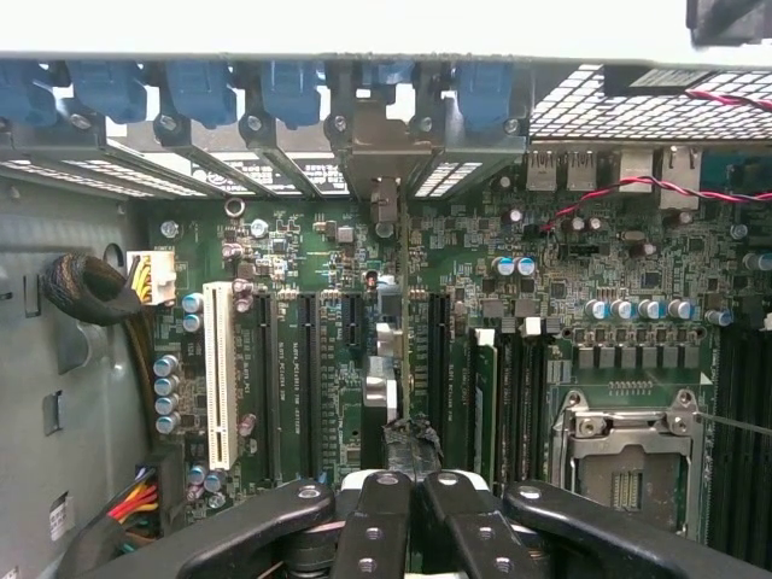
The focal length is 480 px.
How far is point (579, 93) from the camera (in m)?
0.132
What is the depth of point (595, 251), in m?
0.216
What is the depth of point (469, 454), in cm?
23.1
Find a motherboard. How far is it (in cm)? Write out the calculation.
Position in the image: (548, 346)
Opposite edges: (156, 334), (719, 355)
Span in the image = sqrt((719 - 156)^2 + (355 - 334)^2) = 563 px
True span: about 27.3 cm
Distance = focal length * true span / span in the image = 480 * 27.3 / 563 = 23.3 cm
